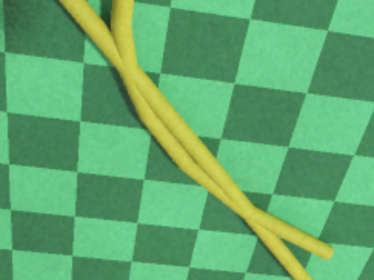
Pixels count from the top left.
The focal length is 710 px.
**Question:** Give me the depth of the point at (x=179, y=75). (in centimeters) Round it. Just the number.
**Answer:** 21

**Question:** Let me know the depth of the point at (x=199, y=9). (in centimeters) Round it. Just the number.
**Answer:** 19

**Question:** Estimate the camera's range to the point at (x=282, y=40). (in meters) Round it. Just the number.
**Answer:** 0.20

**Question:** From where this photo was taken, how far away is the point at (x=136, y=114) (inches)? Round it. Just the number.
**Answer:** 9

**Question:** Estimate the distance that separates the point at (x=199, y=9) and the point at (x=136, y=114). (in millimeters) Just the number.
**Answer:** 40

